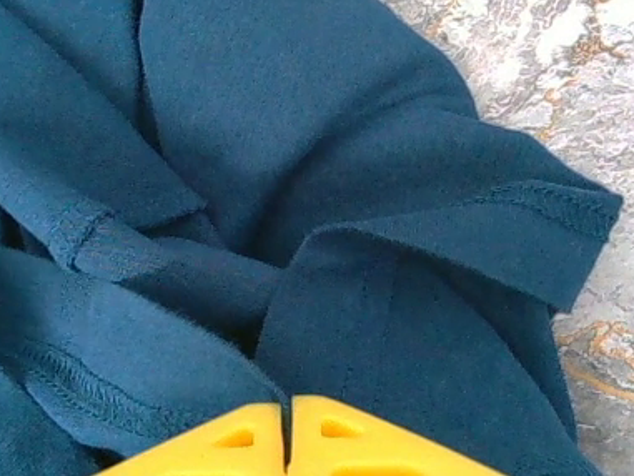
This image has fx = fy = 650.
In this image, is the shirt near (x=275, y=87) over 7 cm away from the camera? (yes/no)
Yes
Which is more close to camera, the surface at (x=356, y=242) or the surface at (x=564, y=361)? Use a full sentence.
Measured from the camera, the closer of the surface at (x=356, y=242) and the surface at (x=564, y=361) is the surface at (x=356, y=242).
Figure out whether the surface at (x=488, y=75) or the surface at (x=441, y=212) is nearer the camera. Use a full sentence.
Of the surface at (x=441, y=212) and the surface at (x=488, y=75), nearest the camera position is the surface at (x=441, y=212).
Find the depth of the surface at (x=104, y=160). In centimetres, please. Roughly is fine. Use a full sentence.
The scene depth at the surface at (x=104, y=160) is 14 cm.
